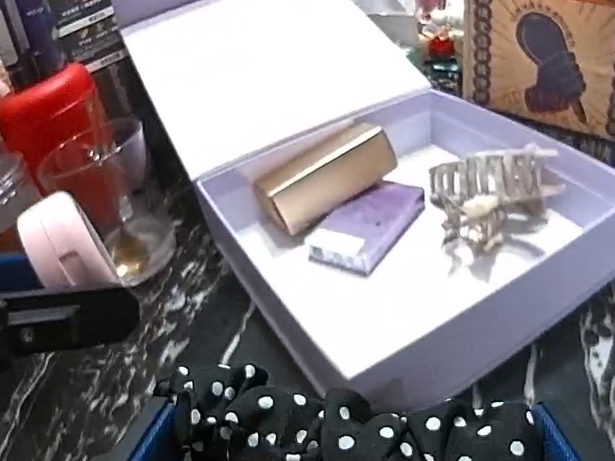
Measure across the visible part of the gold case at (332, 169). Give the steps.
Physical size ≈ 10.6 cm
Edge pixels: (267, 213), (386, 133)
Size in pixels = √((386 − 267)² + (213 − 133)²) = 143 px
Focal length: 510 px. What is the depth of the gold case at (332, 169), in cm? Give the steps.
Depth = focal length × physical size ÷ size in pixels = 510 × 10.6 ÷ 143 = 37.8 cm
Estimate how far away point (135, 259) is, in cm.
35.1
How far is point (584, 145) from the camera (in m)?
0.352
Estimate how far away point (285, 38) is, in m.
0.427
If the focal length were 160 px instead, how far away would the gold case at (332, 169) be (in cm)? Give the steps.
Depth = focal length × physical size ÷ size in pixels = 160 × 10.6 ÷ 143 = 11.9 cm
